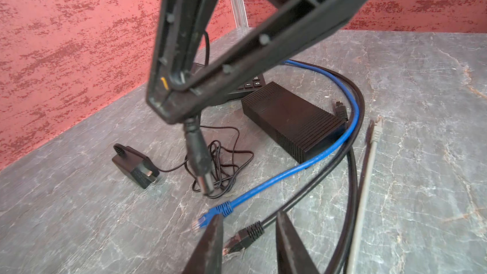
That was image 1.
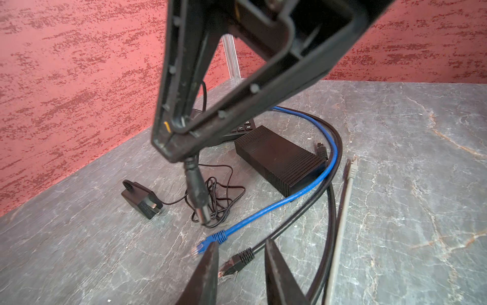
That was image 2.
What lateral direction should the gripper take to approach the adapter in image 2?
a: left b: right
a: left
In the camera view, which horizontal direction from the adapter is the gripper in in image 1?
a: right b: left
a: right
